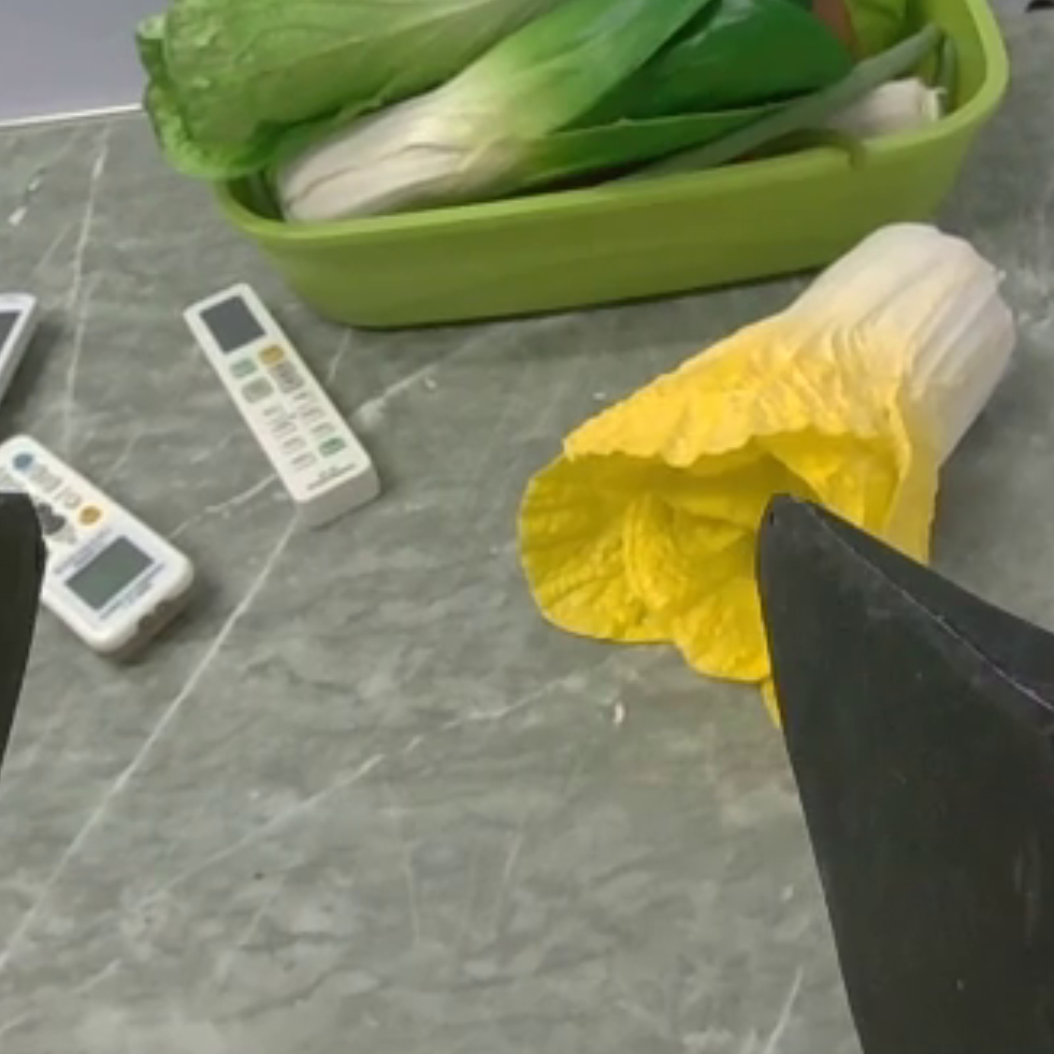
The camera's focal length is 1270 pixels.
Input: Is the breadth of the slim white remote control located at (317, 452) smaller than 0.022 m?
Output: no
